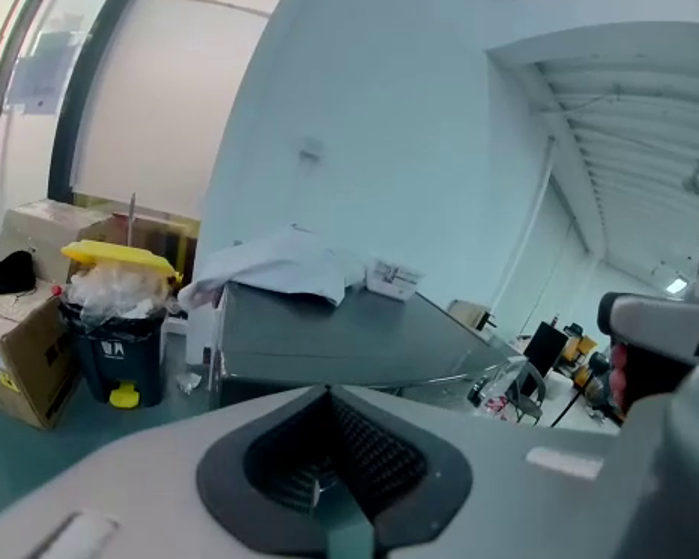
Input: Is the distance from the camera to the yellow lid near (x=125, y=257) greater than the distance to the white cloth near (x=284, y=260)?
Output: yep
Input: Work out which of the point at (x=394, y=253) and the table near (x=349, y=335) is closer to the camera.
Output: table near (x=349, y=335)
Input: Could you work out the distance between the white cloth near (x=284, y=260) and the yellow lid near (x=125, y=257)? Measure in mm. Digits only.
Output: 556
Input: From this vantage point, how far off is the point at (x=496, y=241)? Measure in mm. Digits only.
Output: 1647
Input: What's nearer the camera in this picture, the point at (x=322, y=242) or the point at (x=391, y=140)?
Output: point at (x=322, y=242)
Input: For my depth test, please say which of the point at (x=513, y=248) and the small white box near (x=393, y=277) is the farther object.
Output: point at (x=513, y=248)
